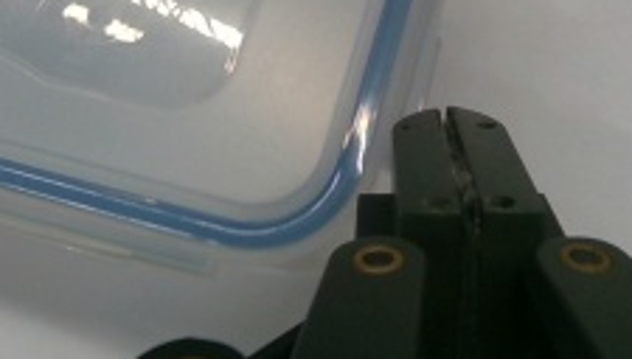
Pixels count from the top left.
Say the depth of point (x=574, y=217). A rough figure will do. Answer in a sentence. In this image, the depth of point (x=574, y=217) is roughly 0.16 m.
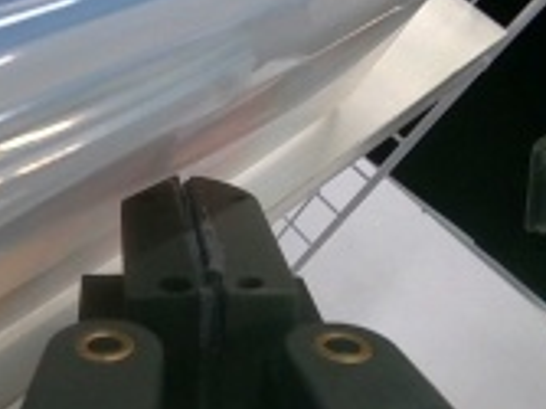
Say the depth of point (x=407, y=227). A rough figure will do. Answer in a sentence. In this image, the depth of point (x=407, y=227) is roughly 0.54 m.
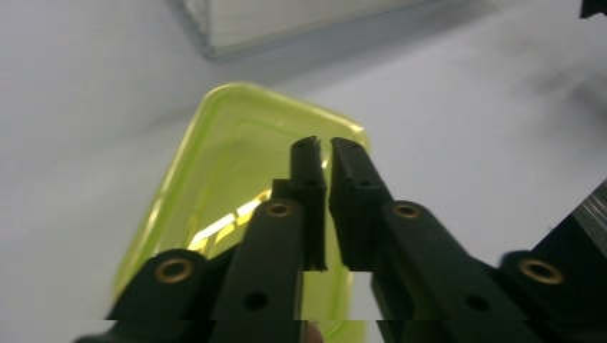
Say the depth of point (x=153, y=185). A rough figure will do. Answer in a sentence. In this image, the depth of point (x=153, y=185) is roughly 0.21 m.
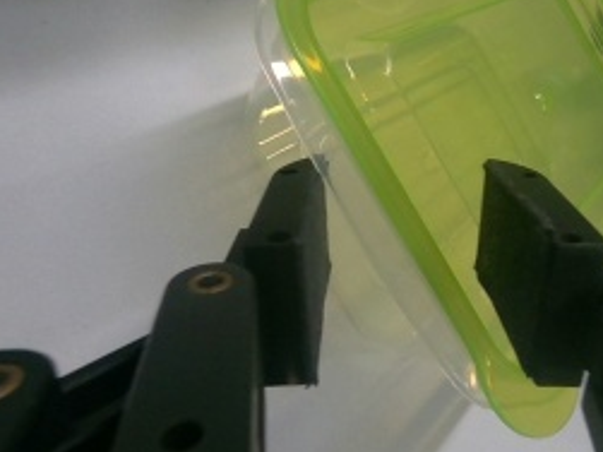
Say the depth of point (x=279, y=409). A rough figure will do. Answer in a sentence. In this image, the depth of point (x=279, y=409) is roughly 0.13 m.
